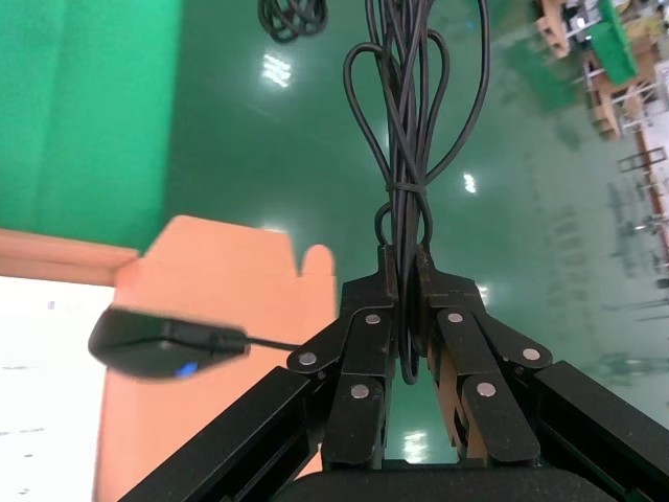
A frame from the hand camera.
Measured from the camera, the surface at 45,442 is 38cm away.
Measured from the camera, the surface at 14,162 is 42cm away.
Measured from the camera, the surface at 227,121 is 60cm away.
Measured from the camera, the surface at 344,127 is 77cm away.
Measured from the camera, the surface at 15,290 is 39cm away.
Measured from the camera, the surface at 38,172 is 43cm away.
